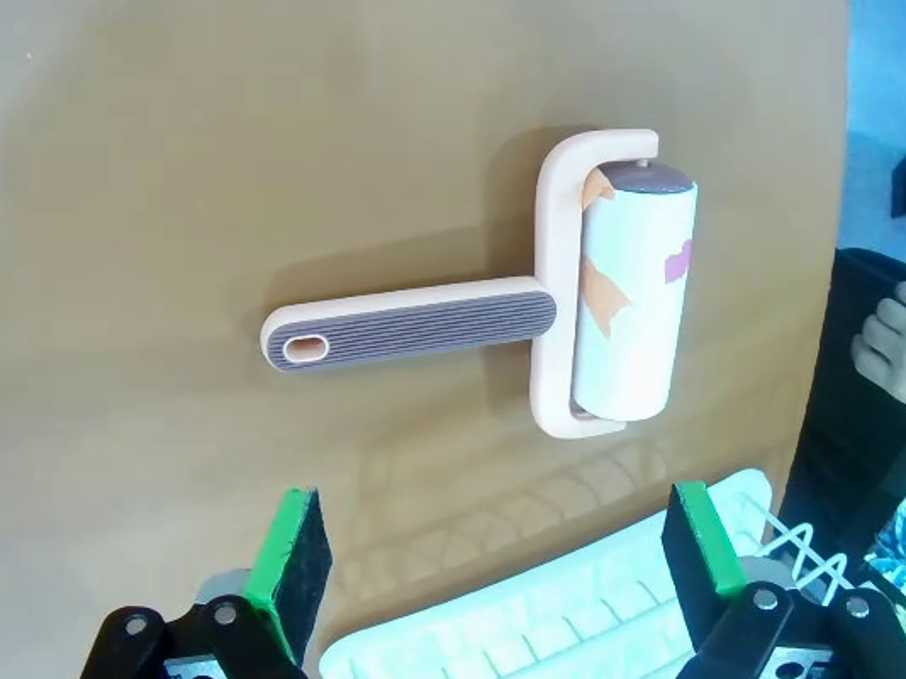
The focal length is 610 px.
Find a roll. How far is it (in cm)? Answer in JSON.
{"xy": [637, 202], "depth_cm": 21.3}
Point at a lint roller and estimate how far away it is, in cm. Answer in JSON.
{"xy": [599, 304], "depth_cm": 23.7}
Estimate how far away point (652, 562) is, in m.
0.34
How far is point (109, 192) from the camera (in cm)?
17.9
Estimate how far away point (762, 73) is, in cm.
25.4
